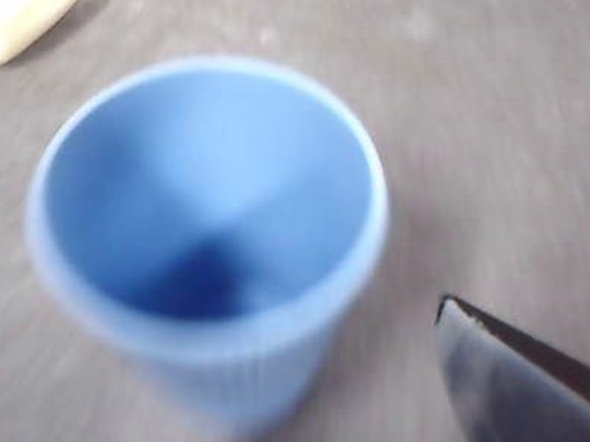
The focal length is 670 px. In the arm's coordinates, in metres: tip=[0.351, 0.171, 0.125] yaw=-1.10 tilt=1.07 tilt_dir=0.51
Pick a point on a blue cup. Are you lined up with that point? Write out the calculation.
Blue cup: at (205, 223)
Going straight down, the gripper lands at: (212, 343)
Error right in the image ~ -0.005 m
Error up in the image ~ 0.063 m
Image right, in the arm's axes = (cos(yaw), sin(yaw)) = (cos(-1.10), sin(-1.10)) = (0.454, -0.891)
Image up, in the arm's axes = (-sin(yaw), cos(yaw)) = (0.891, 0.454)
Move = error right * image right + error up * image up = -0.005 * (0.454, -0.891) + 0.063 * (0.891, 0.454) = (0.054, 0.033) m
Target = tip + move = (0.351, 0.171) + (0.054, 0.033) = (0.405, 0.204) m
Distance to move = sqrt(0.054**2 + 0.033**2) = 0.063 m
Lined up (within 0.02 m)? 0.063 >= 0.02, so no
